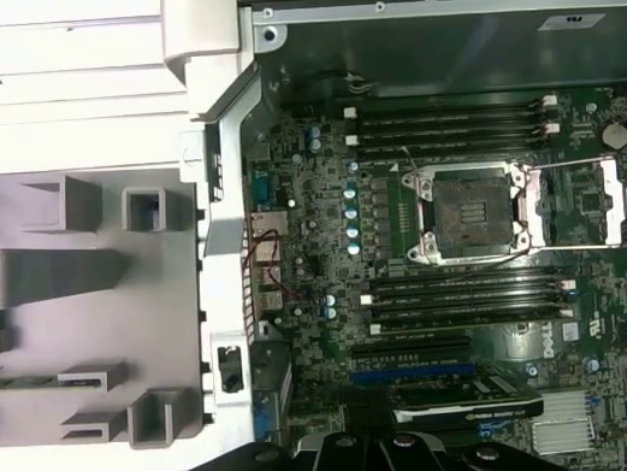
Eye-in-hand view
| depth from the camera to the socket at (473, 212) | 0.35 m |
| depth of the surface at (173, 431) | 0.34 m |
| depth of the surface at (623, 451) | 0.35 m |
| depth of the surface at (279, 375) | 0.29 m |
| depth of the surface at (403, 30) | 0.23 m |
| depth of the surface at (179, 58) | 0.22 m |
